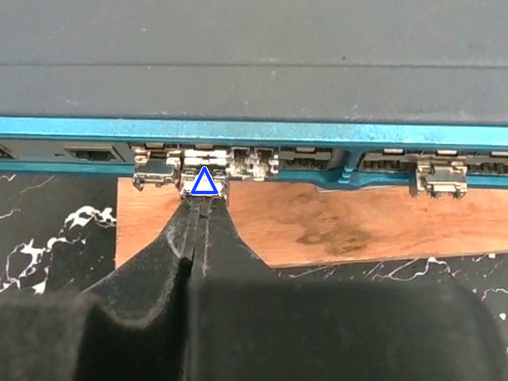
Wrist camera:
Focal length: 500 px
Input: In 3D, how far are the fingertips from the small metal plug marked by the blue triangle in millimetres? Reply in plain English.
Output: Distance is 12mm.
